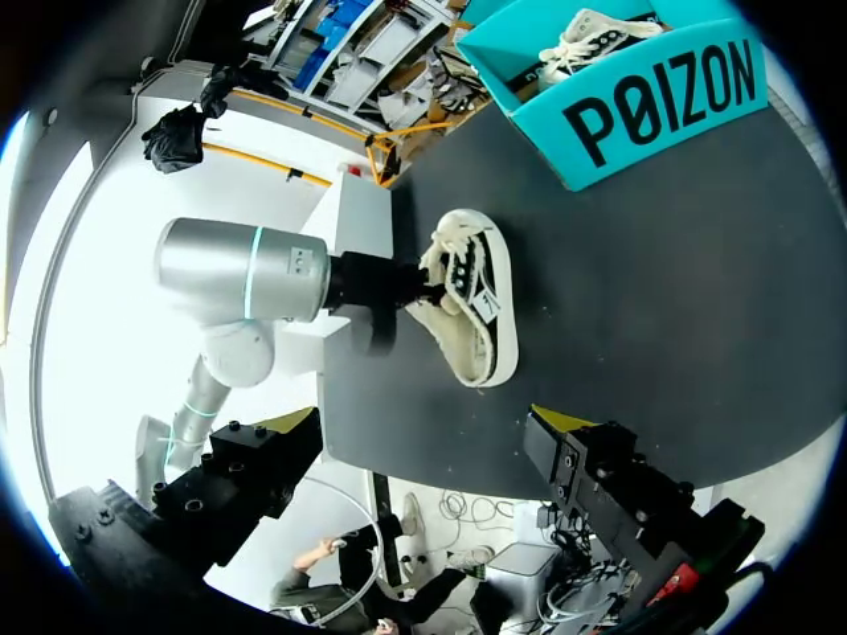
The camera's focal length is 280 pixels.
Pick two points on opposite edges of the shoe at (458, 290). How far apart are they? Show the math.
Real size ≈ 22.8 cm
Edge pixels: (451, 211), (467, 385)
Size in pixels = √((467 - 451)² + (385 - 211)²) = 175 px
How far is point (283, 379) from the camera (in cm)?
143.0
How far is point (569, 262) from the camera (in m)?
0.30
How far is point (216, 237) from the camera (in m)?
0.20
